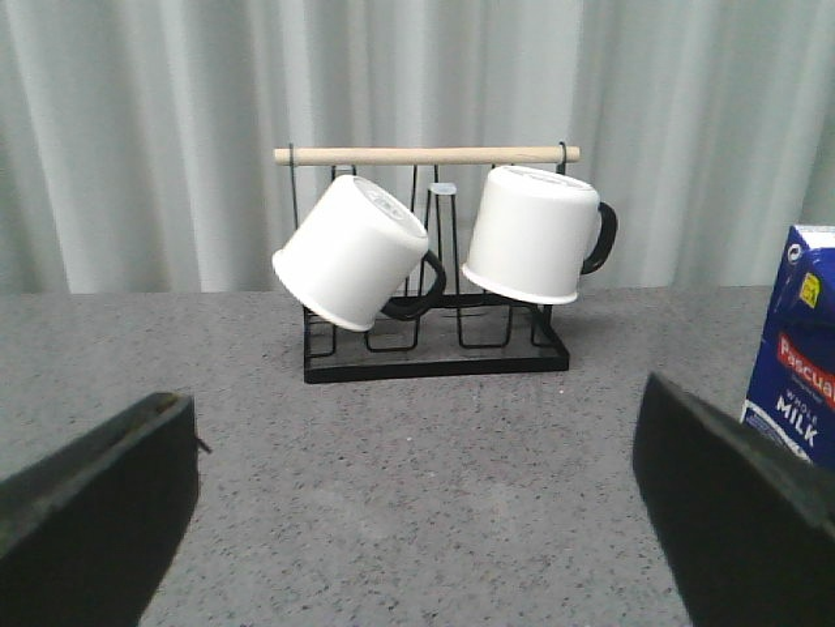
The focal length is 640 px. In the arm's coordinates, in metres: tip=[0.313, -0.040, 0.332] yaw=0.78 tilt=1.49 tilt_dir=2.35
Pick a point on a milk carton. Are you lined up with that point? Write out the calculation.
Milk carton: at (789, 404)
Spot straight below the gripper: below the picture
Error right in the picture ≈ 0.183 m
Error up in the picture ≈ 0.155 m
Picture right, in the arm's axes = (cos(yaw), sin(yaw)) = (cos(0.78), sin(0.78)) = (0.711, 0.703)
Picture up, in the arm's axes = (-sin(yaw), cos(yaw)) = (-0.703, 0.711)
Move = error right * picture right + error up * picture up = 0.183 * (0.711, 0.703) + 0.155 * (-0.703, 0.711) = (0.021, 0.239) m
Goal = tip + move = (0.313, -0.040) + (0.021, 0.239) = (0.334, 0.199) m
Distance to move = sqrt(0.021^2 + 0.239^2) = 0.240 m
Lined up (within 0.02 m)? 0.240 >= 0.02, so no
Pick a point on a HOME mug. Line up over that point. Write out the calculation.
HOME mug: at (360, 242)
Spot straight below the gripper: below the picture
Error right in the picture ≈ -0.027 m
Error up in the picture ≈ 0.331 m
Picture right, in the arm's axes = (cos(yaw), sin(yaw)) = (cos(0.78), sin(0.78)) = (0.711, 0.703)
Picture up, in the arm's axes = (-sin(yaw), cos(yaw)) = (-0.703, 0.711)
Move = error right * picture right + error up * picture up = -0.027 * (0.711, 0.703) + 0.331 * (-0.703, 0.711) = (-0.252, 0.216) m
Goal = tip + move = (0.313, -0.040) + (-0.252, 0.216) = (0.061, 0.176) m
Distance to move = sqrt((-0.252)^2 + 0.216^2) = 0.332 m
Lined up before the move (within 0.02 m)? 0.332 >= 0.02, so no
